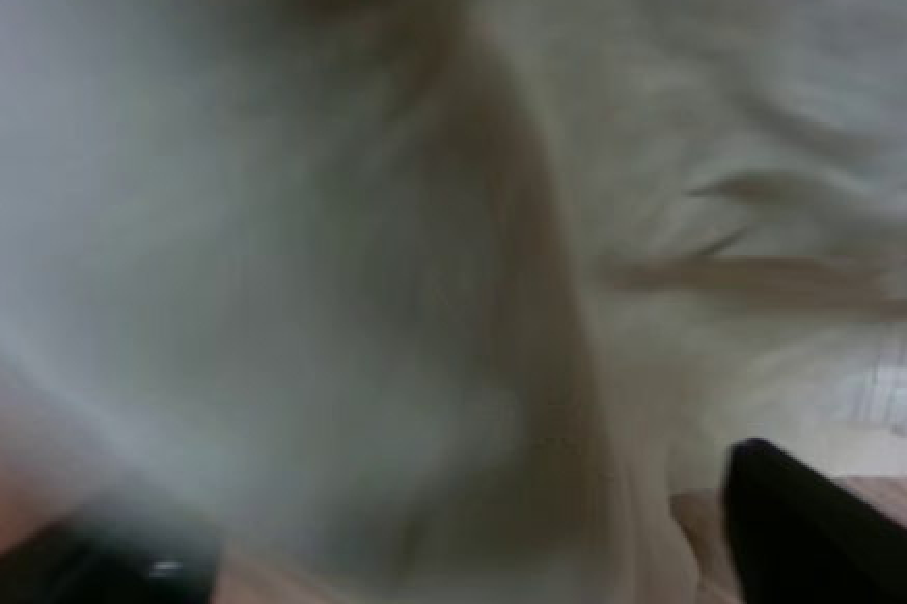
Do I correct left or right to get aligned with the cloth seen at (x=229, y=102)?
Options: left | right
left
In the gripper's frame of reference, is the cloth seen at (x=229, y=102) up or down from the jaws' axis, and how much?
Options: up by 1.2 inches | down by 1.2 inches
down by 1.2 inches
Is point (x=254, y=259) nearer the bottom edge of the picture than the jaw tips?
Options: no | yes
no
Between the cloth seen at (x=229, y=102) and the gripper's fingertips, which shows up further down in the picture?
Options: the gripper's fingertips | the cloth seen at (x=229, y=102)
the gripper's fingertips
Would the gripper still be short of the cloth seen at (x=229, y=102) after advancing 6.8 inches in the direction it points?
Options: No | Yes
Yes
